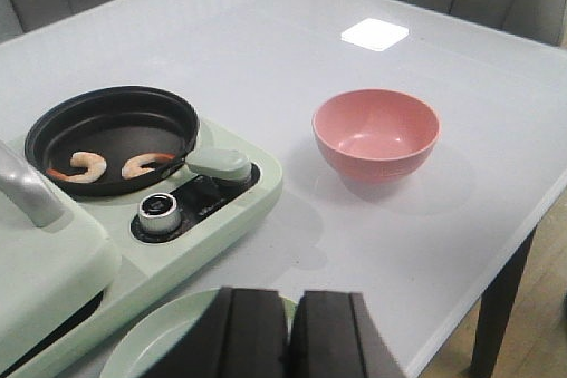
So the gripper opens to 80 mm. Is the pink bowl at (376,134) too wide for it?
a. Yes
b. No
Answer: a.
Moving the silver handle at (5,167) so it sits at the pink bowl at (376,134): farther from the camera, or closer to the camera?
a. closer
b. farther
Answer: b.
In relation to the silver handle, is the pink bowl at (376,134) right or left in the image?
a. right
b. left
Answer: a.
